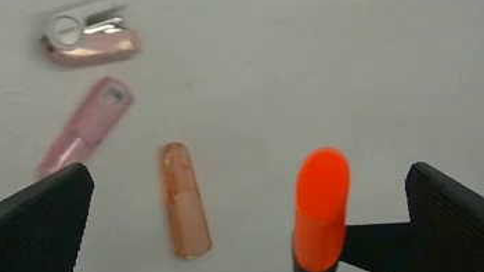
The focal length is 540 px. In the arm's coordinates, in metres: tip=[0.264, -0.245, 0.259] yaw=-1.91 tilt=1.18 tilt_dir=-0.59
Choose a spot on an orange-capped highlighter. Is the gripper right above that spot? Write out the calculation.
Orange-capped highlighter: pixel (325, 174)
Where the gripper would land: (53, 232)
Offset right in the image ≈ 0.025 m
Offset up in the image ≈ 0.009 m
Image right, in the arm's axes = (cos(yaw), sin(yaw)) = (cos(-1.91), sin(-1.91)) = (-0.333, -0.943)
Image up, in the arm's axes = (-sin(yaw), cos(yaw)) = (0.943, -0.333)
Move = offset right × image right + offset up × image up = 0.025 × (-0.333, -0.943) + 0.009 × (0.943, -0.333) = (0.000, -0.027) m
New position = tip + move = (0.264, -0.245) + (0.000, -0.027) = (0.264, -0.272) m
Length of the move = √(0.000² + (-0.027)²) = 0.027 m
Lined up (within 0.02 m)? 0.027 ≥ 0.02, so no
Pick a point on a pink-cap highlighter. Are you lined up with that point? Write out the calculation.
Pink-cap highlighter: pixel (111, 98)
Where the gripper would land: (53, 232)
Offset right in the image ≈ 0.026 m
Offset up in the image ≈ 0.092 m
Image right, in the arm's axes = (cos(yaw), sin(yaw)) = (cos(-1.91), sin(-1.91)) = (-0.333, -0.943)
Image up, in the arm's axes = (-sin(yaw), cos(yaw)) = (0.943, -0.333)
Move = offset right × image right + offset up × image up = 0.026 × (-0.333, -0.943) + 0.092 × (0.943, -0.333) = (0.078, -0.055) m
New position = tip + move = (0.264, -0.245) + (0.078, -0.055) = (0.342, -0.300) m
Length of the move = √(0.078² + (-0.055)²) = 0.095 m
Lined up (within 0.02 m)? 0.095 ≥ 0.02, so no
